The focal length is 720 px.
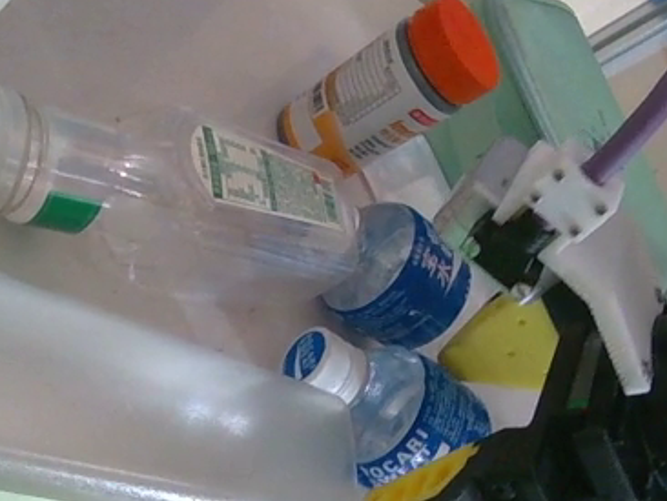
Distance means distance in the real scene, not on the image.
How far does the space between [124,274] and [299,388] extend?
0.083 m

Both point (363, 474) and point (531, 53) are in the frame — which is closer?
point (363, 474)

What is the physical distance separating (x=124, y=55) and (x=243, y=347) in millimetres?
143

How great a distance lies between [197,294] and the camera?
0.979 feet

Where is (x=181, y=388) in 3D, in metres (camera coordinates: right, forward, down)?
(-0.045, 0.207, 0.041)

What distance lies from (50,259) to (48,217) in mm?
34

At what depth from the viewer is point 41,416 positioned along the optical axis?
0.168m

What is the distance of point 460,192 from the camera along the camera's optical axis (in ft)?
0.697

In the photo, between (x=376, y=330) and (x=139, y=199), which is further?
(x=376, y=330)

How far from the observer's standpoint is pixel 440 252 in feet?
1.123

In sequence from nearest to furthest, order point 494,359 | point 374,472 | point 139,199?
point 139,199, point 374,472, point 494,359

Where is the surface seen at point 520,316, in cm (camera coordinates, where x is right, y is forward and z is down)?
(7.6, 29.7, 2.7)

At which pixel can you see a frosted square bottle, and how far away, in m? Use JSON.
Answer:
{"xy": [57, 399], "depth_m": 0.173}

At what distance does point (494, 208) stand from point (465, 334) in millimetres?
119

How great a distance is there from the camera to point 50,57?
0.960 feet

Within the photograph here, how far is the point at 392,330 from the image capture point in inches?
13.63

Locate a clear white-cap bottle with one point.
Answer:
(130, 181)

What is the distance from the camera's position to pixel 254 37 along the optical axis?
41.8cm

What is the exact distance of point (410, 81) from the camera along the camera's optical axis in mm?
348
